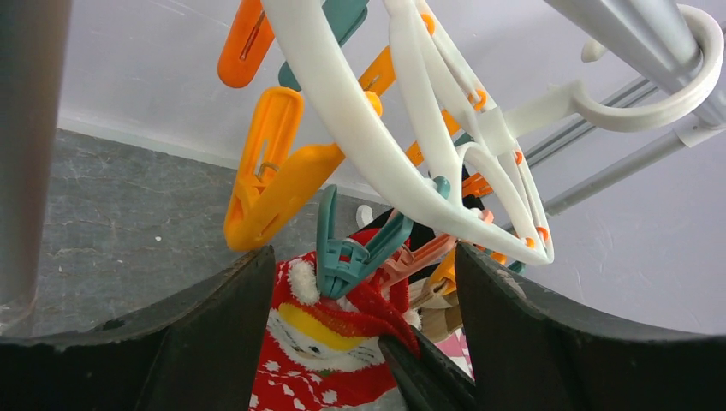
the spot at pixel 114,35 z distance from camera: 0.45 m
Euclidean the spot at pixel 262,327–the spot at pixel 163,272: 0.44 m
the spot at pixel 379,36 camera depth: 0.52 m
the spot at pixel 529,392 camera distance: 0.08 m
